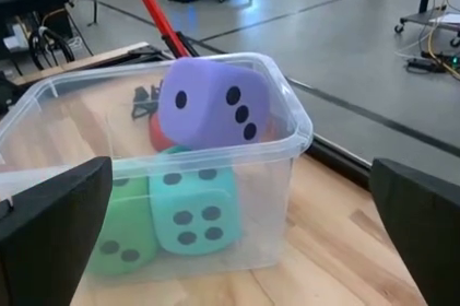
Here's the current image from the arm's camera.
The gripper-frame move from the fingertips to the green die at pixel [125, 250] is 8.2 centimeters to the left, 16.2 centimeters down and 14.4 centimeters forward.
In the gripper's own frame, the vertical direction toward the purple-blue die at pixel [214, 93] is down.
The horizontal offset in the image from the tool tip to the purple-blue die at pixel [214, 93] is 0.6 centimeters to the left.
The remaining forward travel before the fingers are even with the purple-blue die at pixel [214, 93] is 19.1 centimeters.
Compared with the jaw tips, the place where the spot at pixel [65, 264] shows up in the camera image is lower.
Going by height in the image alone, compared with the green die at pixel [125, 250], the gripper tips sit higher.
